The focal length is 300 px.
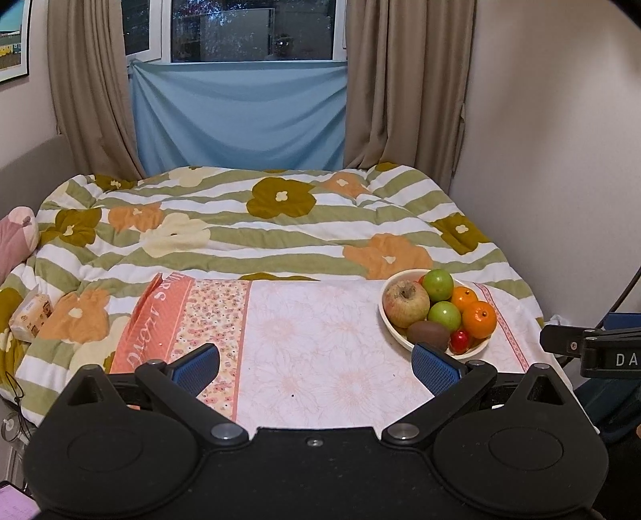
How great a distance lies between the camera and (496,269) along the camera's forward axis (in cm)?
83.4

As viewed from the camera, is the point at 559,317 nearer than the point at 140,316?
No

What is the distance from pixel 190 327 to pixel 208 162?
1.358 meters

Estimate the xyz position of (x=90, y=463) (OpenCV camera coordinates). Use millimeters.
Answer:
(-47, 38, 39)

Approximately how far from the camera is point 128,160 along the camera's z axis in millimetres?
1274

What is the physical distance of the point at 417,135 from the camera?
1.327 m

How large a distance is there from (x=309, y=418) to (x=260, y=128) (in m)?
1.511

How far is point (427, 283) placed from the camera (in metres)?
0.457

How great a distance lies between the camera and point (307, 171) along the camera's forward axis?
57.10 inches

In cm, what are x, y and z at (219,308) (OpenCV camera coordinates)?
(-16.2, 5.1, 48.5)

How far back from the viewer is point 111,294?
750mm

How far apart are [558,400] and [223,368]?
40.1cm

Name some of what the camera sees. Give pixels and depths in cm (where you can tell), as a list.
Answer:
- bowl (388,320): 43.7 cm
- striped flower quilt (260,224): 101.1 cm
- pink plush (16,240)
- tissue pack (32,316)

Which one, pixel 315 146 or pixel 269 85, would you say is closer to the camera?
pixel 269 85

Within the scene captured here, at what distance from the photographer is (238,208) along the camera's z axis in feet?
3.552

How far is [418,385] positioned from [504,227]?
112.0cm

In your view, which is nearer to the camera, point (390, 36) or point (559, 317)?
point (559, 317)

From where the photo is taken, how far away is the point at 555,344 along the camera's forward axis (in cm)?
14.8
